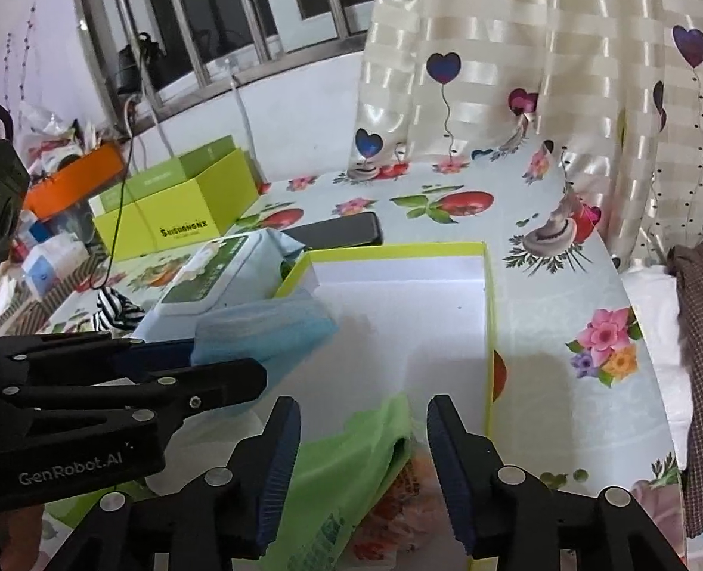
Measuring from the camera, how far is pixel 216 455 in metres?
0.147

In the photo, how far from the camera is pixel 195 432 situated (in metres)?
0.150

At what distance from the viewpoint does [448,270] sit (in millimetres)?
287

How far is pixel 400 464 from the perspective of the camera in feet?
0.393

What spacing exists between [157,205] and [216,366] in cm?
44.9

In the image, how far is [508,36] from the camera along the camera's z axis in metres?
0.343

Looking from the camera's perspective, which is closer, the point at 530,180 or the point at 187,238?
the point at 530,180

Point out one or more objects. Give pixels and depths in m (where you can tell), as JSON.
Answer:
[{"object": "box", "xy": [489, 323]}, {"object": "green cloth", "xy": [344, 493], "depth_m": 0.128}]

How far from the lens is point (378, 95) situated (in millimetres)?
476

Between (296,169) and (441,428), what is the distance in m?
0.590

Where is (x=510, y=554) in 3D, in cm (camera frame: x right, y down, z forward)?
(2.9, 4.9, 4.9)

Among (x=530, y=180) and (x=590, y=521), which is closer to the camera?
(x=590, y=521)

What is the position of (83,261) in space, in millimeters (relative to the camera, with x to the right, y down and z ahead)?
(-546, -60, 603)

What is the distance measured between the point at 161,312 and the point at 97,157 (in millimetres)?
636

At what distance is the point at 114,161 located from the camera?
671mm

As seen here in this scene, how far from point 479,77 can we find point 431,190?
169 millimetres

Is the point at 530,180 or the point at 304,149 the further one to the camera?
the point at 304,149

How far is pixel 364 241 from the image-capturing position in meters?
0.365
